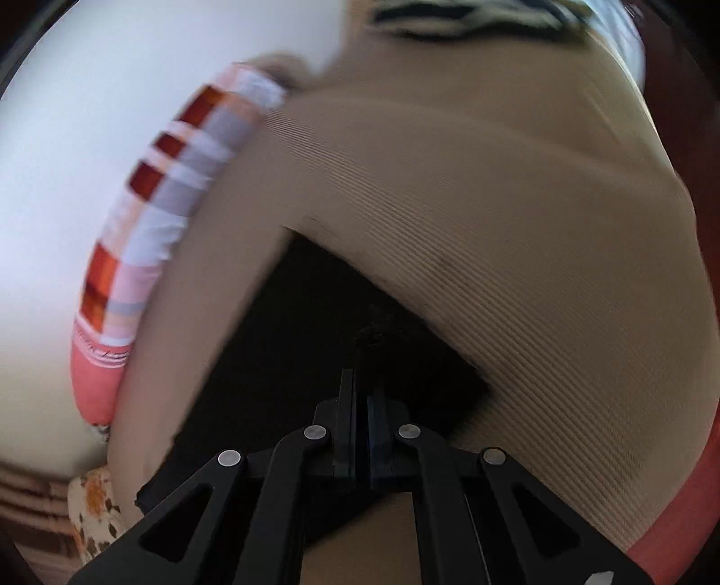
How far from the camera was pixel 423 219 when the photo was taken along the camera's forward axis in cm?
14.5

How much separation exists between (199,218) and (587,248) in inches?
17.47

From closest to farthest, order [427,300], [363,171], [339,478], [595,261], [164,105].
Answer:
[339,478], [595,261], [427,300], [363,171], [164,105]

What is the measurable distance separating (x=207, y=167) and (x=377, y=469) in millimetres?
473

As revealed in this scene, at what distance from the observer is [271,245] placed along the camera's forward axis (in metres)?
0.214

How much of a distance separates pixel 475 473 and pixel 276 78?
1.774ft

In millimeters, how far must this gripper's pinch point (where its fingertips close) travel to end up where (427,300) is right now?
51

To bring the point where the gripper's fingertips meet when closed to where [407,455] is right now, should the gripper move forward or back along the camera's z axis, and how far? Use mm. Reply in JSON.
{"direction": "back", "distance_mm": 58}

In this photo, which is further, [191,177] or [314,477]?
[191,177]

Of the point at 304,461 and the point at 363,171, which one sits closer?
the point at 304,461

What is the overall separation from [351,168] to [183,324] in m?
0.250

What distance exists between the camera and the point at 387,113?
0.190 meters

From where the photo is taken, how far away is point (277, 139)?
28.1 centimetres

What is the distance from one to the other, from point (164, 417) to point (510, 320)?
0.366 m

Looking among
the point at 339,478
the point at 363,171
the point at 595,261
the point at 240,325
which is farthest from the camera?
the point at 240,325

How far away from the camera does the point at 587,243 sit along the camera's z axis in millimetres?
90

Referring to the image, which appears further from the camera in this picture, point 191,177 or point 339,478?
point 191,177

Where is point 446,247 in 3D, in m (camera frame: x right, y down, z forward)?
(0.045, -0.029, 0.134)

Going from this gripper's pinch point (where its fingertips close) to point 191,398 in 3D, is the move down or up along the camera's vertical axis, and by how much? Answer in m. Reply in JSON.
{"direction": "down", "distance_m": 0.055}

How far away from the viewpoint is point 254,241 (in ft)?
0.759

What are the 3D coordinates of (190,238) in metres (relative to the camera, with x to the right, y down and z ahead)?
(-0.246, -0.099, 0.352)

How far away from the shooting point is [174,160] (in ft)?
1.043

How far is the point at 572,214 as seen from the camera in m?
0.097

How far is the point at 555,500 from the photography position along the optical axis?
0.140ft

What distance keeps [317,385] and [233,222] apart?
21.2cm

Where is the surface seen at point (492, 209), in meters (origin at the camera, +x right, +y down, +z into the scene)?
(0.068, -0.048, 0.123)

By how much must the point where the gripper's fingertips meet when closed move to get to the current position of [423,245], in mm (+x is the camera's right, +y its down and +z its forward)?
(34, -68, 12)
